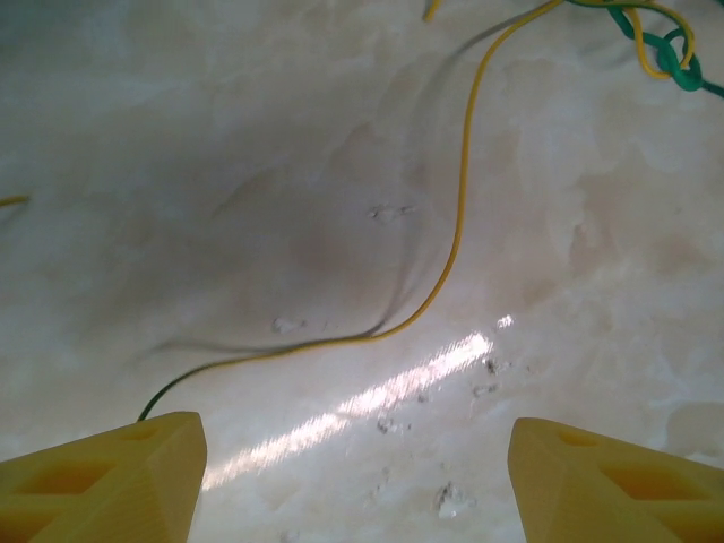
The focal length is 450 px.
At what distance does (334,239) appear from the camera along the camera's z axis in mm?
152

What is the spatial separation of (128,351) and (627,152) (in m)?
0.19

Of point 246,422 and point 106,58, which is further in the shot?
point 246,422

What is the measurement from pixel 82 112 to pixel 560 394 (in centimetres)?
19.5

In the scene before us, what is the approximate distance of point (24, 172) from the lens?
134 mm

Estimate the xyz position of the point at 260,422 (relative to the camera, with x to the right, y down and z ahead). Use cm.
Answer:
(-3.3, 5.2, 15.6)

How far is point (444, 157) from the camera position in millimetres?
155

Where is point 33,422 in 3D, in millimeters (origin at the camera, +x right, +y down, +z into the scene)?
(-105, 48, 143)

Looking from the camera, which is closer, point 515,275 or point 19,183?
point 19,183

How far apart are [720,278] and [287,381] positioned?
0.18 m

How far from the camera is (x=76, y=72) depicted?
133 mm

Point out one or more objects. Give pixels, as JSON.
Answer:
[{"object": "thin yellow cable", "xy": [460, 205]}]

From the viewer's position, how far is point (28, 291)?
138mm

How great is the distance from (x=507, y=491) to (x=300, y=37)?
18.4cm

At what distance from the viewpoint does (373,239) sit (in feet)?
0.51

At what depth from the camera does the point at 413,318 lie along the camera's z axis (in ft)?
0.53

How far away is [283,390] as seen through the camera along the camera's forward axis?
156 millimetres
